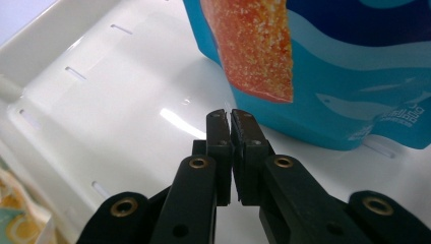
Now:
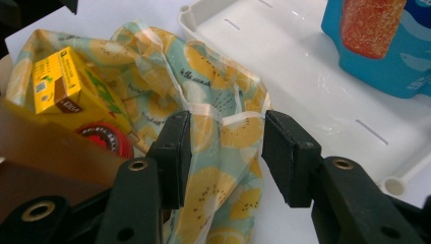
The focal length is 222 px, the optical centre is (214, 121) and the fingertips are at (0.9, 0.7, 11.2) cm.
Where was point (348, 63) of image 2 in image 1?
[248, 108]
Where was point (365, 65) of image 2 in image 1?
[270, 111]
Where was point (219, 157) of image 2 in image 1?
out of view
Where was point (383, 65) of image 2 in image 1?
[299, 112]
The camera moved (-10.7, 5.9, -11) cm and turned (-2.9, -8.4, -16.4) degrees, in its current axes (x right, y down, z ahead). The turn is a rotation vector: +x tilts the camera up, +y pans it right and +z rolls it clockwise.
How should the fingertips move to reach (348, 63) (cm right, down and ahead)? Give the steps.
Match in image 1: (248, 108)
Lens distortion: small
With the camera's turn undone = (248, 108) rotated by (2.9, 8.4, 16.4) degrees = (286, 111)
Shift in x = 286 − 348 = -62 px
Pixels from centre = 286 − 214 = 72 px
Depth = (focal length × move right − pixels from centre × move ahead) ÷ shift = (222 × (-10.7) − 72 × (-11)) ÷ (-62) = (-2375.4 − (-792)) ÷ (-62) = -1583.4 ÷ (-62) = 25.5 cm
Right of the camera = (x − centre x) × depth ÷ focal length = (348 − 214) × 25.5 ÷ 222 = 15.4 cm
Down from the camera = (y − centre y) × depth ÷ focal length = (63 − 121) × 25.5 ÷ 222 = -6.7 cm
From the fingertips = (right, down, depth) − fingertips = (15.4, -6.7, 25.5) − (0.9, 0.7, 11.2) = (14.5, -7.4, 14.3) cm
Would the fingertips close on that exact spot? no
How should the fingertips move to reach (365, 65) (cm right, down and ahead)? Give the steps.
Match in image 1: (270, 111)
Lens distortion: small
With the camera's turn undone = (270, 111) rotated by (2.9, 8.4, 16.4) degrees = (308, 121)
Shift in x = 308 − 365 = -57 px
Pixels from centre = 308 − 214 = 94 px
Depth = (focal length × move right − pixels from centre × move ahead) ÷ shift = (222 × (-10.7) − 94 × (-11)) ÷ (-57) = (-2375.4 − (-1034)) ÷ (-57) = -1341.4 ÷ (-57) = 23.5 cm
Right of the camera ≈ 16.2 cm
Down from the camera ≈ -6.0 cm
From the fingertips = (right, down, depth) − fingertips = (16.2, -6.0, 23.5) − (0.9, 0.7, 11.2) = (15.3, -6.7, 12.3) cm
Would the fingertips close on that exact spot? no
